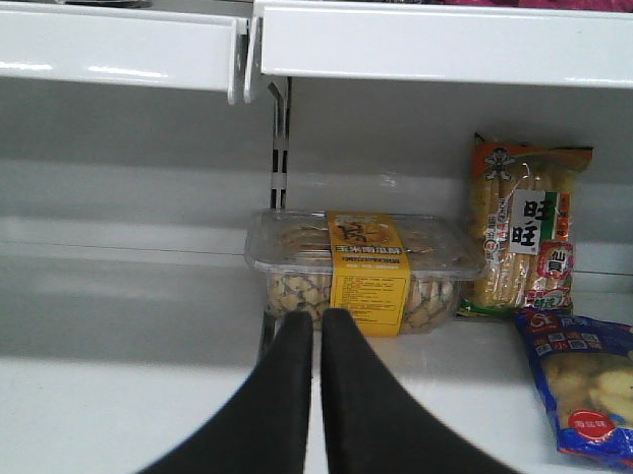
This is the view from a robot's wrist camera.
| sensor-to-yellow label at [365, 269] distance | 18.6 inches. |
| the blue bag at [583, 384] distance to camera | 16.4 inches. |
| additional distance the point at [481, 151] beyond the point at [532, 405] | 4.9 inches. |
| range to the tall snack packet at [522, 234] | 21.9 inches. |
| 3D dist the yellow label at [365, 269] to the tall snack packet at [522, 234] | 7.9 inches. |
